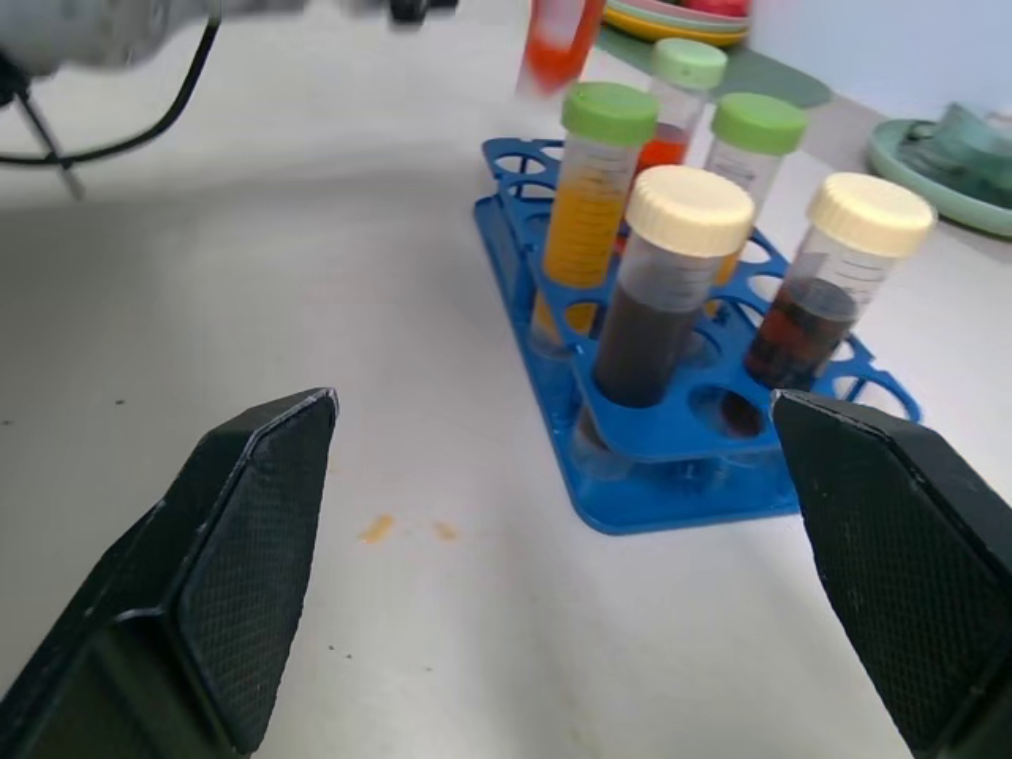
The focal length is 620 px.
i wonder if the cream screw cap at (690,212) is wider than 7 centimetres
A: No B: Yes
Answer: A
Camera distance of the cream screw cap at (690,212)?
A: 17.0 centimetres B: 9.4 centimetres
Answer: A
